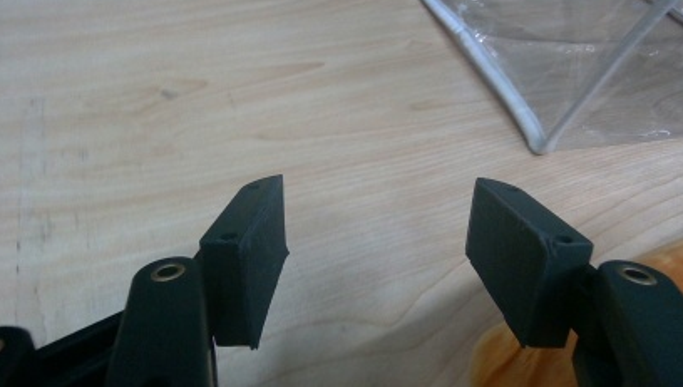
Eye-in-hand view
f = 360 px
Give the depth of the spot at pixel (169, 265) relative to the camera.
2.7 inches
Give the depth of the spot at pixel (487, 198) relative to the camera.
3.6 inches
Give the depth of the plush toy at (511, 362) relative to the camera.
4.6 inches
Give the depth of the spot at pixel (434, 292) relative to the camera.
6.0 inches
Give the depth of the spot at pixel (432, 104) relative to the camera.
8.6 inches
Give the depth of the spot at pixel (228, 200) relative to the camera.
6.5 inches
